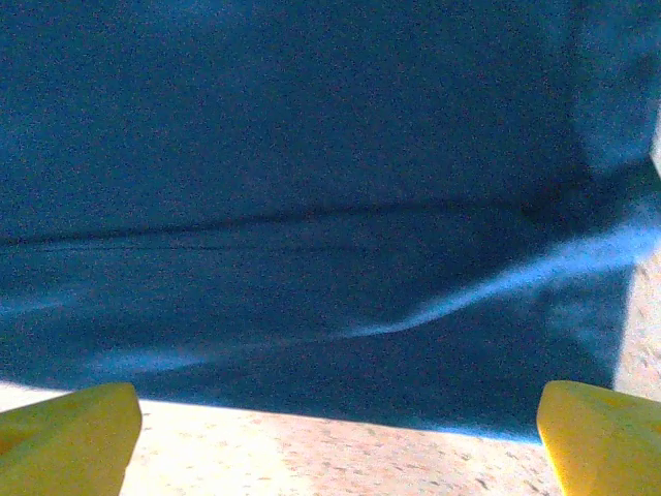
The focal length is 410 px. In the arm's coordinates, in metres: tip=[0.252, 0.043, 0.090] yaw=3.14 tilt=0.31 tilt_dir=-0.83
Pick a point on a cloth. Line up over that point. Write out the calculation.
Cloth: pixel (379, 212)
Where the gripper would land: (377, 293)
Offset right in the picture ≈ 0.000 m
Offset up in the picture ≈ 0.034 m
Picture right, in the arm's axes = (cos(yaw), sin(yaw)) = (cos(3.14), sin(3.14)) = (-1.000, 0.002)
Picture up, in the arm's axes = (-sin(yaw), cos(yaw)) = (-0.002, -1.000)
Move = offset right * picture right + offset up * picture up = 0.000 * (-1.000, 0.002) + 0.034 * (-0.002, -1.000) = (0.000, -0.034) m
Goal = tip + move = (0.252, 0.043) + (0.000, -0.034) = (0.252, 0.009) m
Length of the move = sqrt(0.000^2 + (-0.034)^2) = 0.034 m
Lined up already (within 0.02 m)? 0.034 >= 0.02, so no
